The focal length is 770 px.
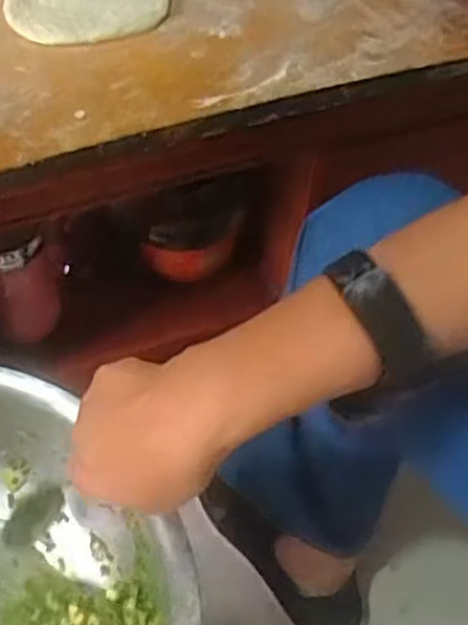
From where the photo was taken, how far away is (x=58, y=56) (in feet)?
1.751

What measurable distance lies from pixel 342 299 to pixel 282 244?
47.5 centimetres

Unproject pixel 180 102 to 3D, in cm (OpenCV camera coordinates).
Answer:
(-3.7, -14.1, 51.2)

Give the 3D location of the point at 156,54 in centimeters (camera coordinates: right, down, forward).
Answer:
(-5.6, -18.3, 54.0)

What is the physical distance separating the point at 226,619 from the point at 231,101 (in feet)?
1.805

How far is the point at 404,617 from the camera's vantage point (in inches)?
33.20

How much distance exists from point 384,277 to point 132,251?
53.5cm

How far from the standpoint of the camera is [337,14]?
0.589m

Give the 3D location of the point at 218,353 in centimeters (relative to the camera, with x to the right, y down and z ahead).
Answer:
(-0.9, 1.9, 36.5)

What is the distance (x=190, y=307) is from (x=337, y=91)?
1.301 feet

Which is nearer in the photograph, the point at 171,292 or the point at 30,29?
the point at 30,29

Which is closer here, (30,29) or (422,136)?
(30,29)

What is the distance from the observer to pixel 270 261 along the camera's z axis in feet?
2.777

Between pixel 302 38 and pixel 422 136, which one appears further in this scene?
pixel 422 136

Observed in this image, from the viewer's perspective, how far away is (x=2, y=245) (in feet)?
2.160

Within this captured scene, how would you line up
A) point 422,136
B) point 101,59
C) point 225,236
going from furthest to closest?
point 225,236 → point 422,136 → point 101,59

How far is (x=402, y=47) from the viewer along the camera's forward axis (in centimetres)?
56.7

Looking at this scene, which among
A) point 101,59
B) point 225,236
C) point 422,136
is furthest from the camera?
point 225,236

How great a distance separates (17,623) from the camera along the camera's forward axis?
0.517 metres

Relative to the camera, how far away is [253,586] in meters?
0.831

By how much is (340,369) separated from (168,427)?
0.085 meters

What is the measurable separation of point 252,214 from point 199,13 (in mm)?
267

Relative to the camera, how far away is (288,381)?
13.99 inches
